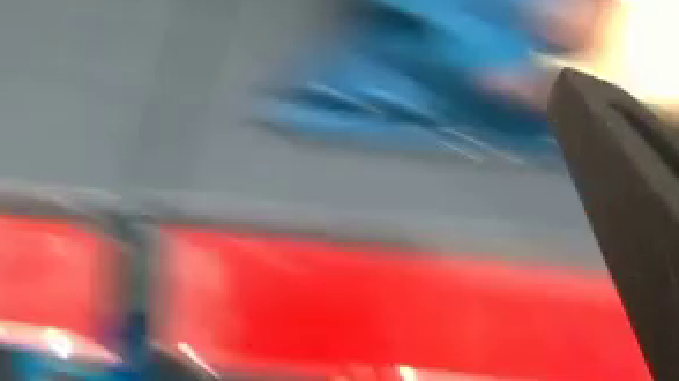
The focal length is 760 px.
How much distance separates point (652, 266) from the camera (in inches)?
4.14

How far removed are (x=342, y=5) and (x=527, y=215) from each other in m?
0.118

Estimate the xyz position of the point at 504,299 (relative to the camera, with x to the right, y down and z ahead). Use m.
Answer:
(0.043, 0.029, 0.221)

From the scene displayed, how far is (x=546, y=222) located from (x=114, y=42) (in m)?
0.157

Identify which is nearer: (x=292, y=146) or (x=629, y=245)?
(x=629, y=245)

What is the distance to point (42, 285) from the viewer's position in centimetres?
21.9

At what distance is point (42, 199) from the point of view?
21.6 cm

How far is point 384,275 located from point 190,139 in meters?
0.072

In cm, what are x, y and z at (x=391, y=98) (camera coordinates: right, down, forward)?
(1.5, -2.8, 23.0)

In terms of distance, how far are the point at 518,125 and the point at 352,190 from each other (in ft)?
0.173

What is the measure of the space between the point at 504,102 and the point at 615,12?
0.037 m

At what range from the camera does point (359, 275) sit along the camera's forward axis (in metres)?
0.218

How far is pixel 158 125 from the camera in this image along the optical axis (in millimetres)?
239

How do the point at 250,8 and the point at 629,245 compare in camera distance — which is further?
the point at 250,8

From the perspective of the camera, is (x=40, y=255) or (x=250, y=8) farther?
(x=250, y=8)

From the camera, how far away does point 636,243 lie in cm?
10.9

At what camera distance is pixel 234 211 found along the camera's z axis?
0.218 m

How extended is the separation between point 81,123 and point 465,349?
5.27 inches

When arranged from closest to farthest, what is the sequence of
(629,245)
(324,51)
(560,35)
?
(629,245), (560,35), (324,51)

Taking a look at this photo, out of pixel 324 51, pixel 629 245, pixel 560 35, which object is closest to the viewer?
pixel 629 245

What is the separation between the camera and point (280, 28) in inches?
11.13

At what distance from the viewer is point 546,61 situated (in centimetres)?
21.3

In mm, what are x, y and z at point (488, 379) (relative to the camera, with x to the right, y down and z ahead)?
(41, 53, 232)
